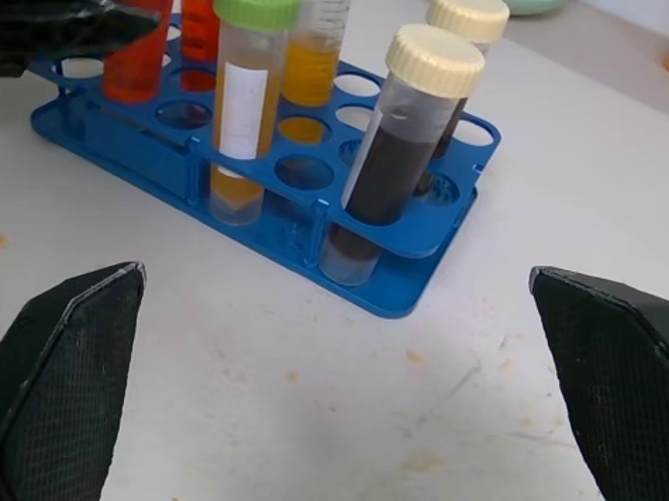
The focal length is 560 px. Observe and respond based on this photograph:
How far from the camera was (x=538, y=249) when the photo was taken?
1.065ft

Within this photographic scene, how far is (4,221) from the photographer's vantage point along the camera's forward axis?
0.851 ft

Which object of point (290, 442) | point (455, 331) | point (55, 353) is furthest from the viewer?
point (455, 331)

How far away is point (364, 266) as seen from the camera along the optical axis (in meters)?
0.264

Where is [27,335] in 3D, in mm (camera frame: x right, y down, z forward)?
(-37, 10, 64)

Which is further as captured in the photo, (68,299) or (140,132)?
(140,132)

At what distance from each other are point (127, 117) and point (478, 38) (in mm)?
166

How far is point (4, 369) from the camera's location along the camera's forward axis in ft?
0.194

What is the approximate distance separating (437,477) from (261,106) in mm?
168

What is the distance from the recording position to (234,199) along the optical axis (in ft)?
0.894

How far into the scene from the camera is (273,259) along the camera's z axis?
27.8cm

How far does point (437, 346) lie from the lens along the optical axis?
26.2 cm

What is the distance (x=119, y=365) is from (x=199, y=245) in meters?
0.197

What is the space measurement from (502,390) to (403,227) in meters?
0.085

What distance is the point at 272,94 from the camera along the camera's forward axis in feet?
0.786

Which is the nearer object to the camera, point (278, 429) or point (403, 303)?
point (278, 429)

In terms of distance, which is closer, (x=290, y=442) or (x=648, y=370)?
(x=648, y=370)

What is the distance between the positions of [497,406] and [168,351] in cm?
14.4

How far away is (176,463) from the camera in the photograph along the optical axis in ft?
0.653

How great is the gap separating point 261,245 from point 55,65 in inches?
5.52

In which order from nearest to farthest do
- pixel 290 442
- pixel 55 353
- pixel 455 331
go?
pixel 55 353 < pixel 290 442 < pixel 455 331

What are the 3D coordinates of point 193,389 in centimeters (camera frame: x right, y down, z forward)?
(-5.7, 5.6, 22.1)

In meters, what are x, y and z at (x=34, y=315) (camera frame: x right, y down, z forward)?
(-0.038, 0.008, 0.068)
